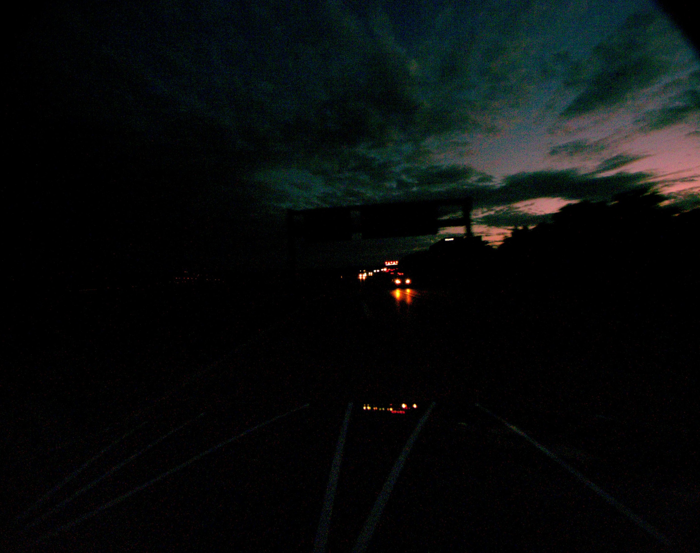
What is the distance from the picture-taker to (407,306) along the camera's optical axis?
516 inches

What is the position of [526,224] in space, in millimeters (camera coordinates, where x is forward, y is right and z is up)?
(56102, 40053, 12545)

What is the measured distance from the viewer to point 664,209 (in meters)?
30.4

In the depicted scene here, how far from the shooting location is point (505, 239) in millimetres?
61808

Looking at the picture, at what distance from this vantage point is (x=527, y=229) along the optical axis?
2204 inches

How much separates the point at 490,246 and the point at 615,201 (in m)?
39.9

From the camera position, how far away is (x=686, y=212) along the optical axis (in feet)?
110

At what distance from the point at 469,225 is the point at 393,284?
38.1ft

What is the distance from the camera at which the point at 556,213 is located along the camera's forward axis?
44.4 meters

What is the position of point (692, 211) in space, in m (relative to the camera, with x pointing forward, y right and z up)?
(29.58, 41.08, 8.16)

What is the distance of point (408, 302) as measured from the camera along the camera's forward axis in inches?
583

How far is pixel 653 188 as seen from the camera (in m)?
33.4

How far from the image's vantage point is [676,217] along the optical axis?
96.6 ft

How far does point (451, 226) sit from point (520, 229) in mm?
44752

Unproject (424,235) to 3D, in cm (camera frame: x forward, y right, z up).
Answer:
(2952, 875, 531)
